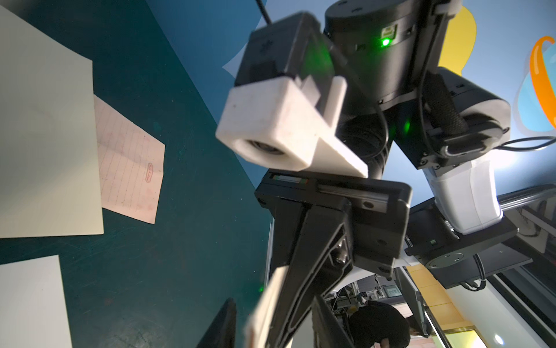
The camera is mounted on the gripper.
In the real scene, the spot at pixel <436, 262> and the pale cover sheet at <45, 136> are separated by 51.2 centimeters, point to point.
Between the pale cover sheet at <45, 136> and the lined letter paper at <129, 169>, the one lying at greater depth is the lined letter paper.
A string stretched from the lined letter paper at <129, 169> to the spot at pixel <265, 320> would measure 25.6 centimeters.
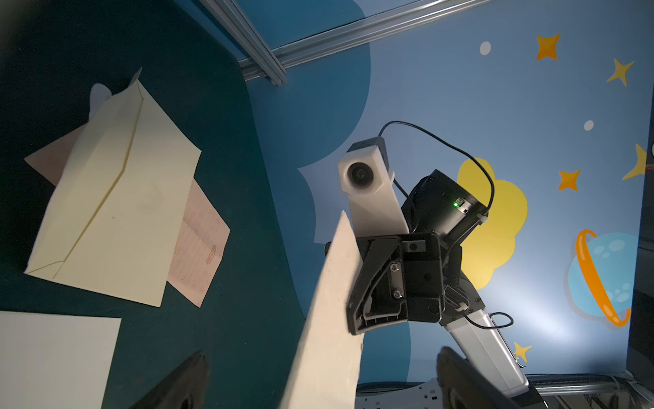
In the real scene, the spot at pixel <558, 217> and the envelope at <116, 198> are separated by 86.9 centimeters, point to point.
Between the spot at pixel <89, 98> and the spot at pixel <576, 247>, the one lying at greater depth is the spot at pixel <576, 247>.
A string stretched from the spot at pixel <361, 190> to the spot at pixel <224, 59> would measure 46.7 centimeters.
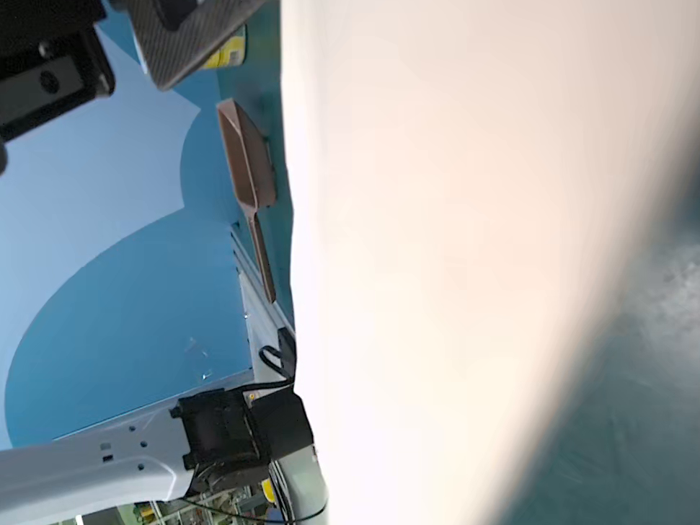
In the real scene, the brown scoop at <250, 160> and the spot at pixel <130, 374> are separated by 49.4 centimeters, point to point.
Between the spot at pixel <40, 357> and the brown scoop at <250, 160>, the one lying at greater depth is the spot at pixel <40, 357>.
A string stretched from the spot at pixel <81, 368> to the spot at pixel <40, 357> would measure 5.9 centimeters.
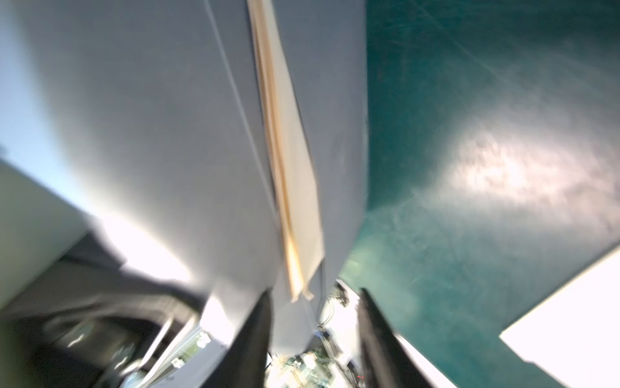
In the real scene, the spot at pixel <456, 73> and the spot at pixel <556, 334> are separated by 16.3 centimeters, point to point.
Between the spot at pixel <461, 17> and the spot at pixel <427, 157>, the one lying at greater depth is the spot at pixel <427, 157>.
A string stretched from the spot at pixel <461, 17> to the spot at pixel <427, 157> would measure 7.2 centimeters.
